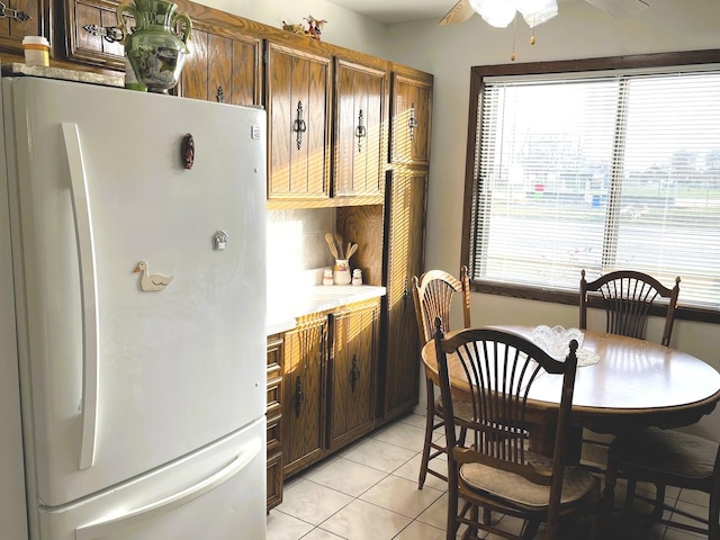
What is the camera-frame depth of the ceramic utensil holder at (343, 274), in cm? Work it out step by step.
Edges: (342, 259), (342, 285)
Real size across the line of sight ≈ 15.5 cm
Size in pixels = 285 − 259 = 26 px
Focal length ≈ 640 px
Distance = focal length × real size / size in pixels = 640 × 15.5 / 26 = 381.5 cm
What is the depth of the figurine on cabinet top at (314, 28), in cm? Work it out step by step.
Edges: (304, 19), (325, 26)
Real size across the line of sight ≈ 11.1 cm
Size in pixels = √((325 − 304)² + (26 − 19)²) = 22 px
Distance = focal length × real size / size in pixels = 640 × 11.1 / 22 = 322.9 cm
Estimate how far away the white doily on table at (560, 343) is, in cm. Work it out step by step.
Edges: (529, 336), (598, 354)
Real size across the line of sight ≈ 31.7 cm
Size in pixels = √((598 − 529)² + (354 − 336)²) = 71 px
Distance = focal length × real size / size in pixels = 640 × 31.7 / 71 = 285.7 cm
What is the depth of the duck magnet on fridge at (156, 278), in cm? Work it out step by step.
Edges: (133, 269), (166, 288)
Real size across the line of sight ≈ 10.2 cm
Size in pixels = √((166 − 133)² + (288 − 269)²) = 38 px
Distance = focal length × real size / size in pixels = 640 × 10.2 / 38 = 171.8 cm
